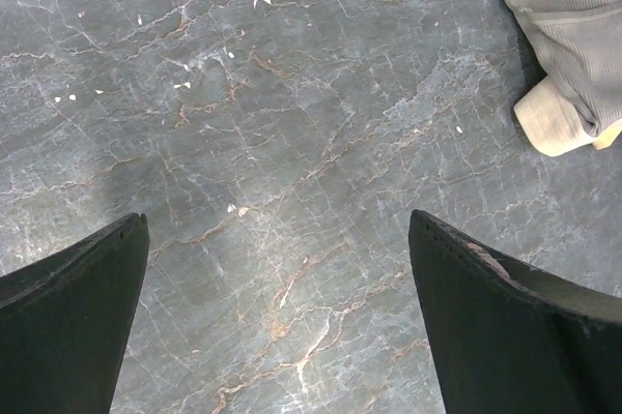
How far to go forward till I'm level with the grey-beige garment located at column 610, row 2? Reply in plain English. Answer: Depth-wise, along the approach, the grey-beige garment located at column 610, row 2 lies in front of the fingers by 0.198 metres.
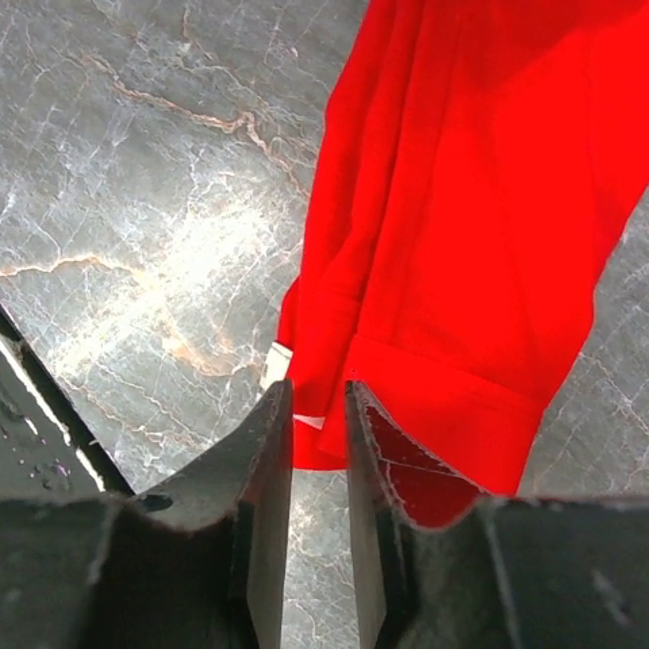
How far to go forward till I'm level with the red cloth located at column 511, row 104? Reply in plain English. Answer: Depth-wise, along the approach, the red cloth located at column 511, row 104 lies in front of the fingers by 0.094 metres.
